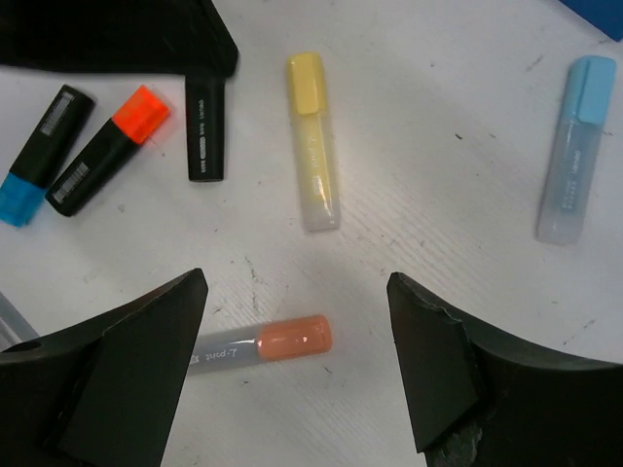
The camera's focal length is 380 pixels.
* **the yellow marker @ <308, 96> aperture needed:** 2.4 cm
* **the orange cap @ <143, 111> grasp width:** 3.2 cm
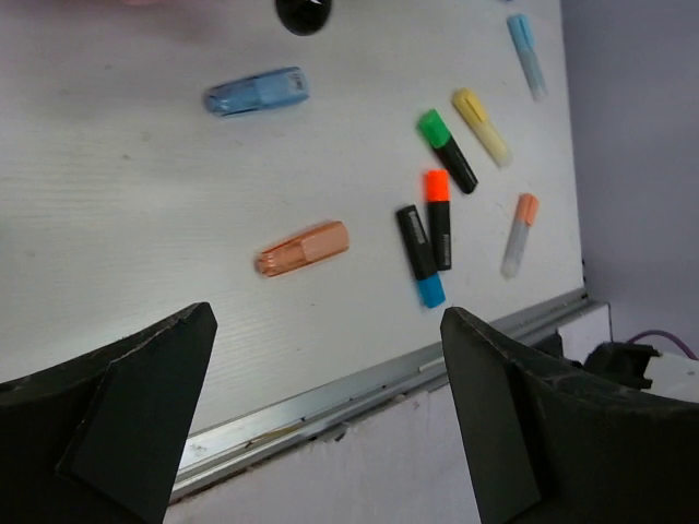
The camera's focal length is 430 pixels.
* **the translucent blue highlighter @ <280, 87> aperture needed:** 2.5 cm
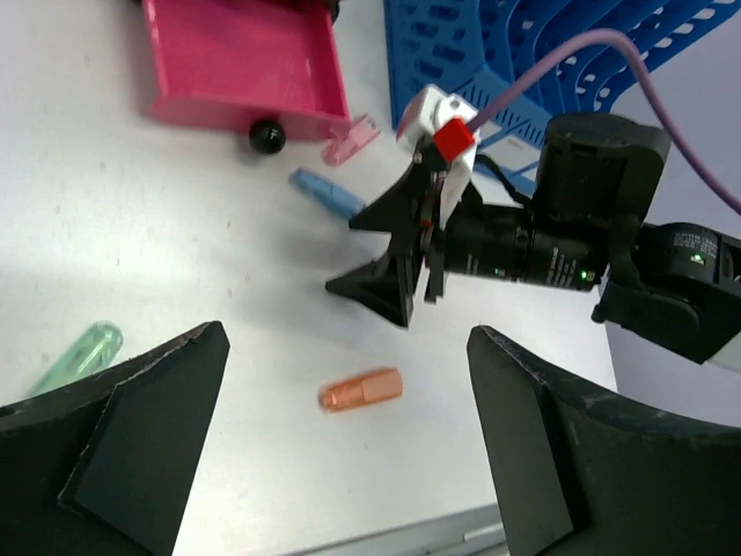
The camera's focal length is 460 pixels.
* **the small round black knob @ <266, 132> aperture needed:** 2.9 cm
